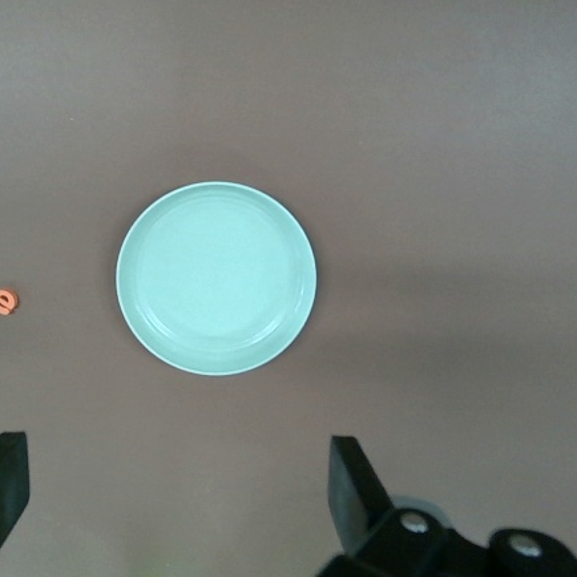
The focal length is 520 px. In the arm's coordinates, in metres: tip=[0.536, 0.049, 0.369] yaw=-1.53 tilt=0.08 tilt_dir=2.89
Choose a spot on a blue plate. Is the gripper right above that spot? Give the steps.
Blue plate: pixel (216, 265)
Spot straight below the gripper: (211, 250)
Error right in the picture ≈ 0.004 m
Error up in the picture ≈ -0.016 m
Picture right, in the arm's axes = (cos(yaw), sin(yaw)) = (cos(-1.53), sin(-1.53)) = (0.041, -0.999)
Picture up, in the arm's axes = (-sin(yaw), cos(yaw)) = (0.999, 0.041)
Move = error right × picture right + error up × picture up = 0.004 × (0.041, -0.999) + (-0.016) × (0.999, 0.041) = (-0.016, -0.005) m
Goal = tip + move = (0.536, 0.049) + (-0.016, -0.005) = (0.520, 0.044) m
Length of the move = √((-0.016)² + (-0.005)²) = 0.017 m
Lined up (within 0.02 m)? 0.017 < 0.02, so yes
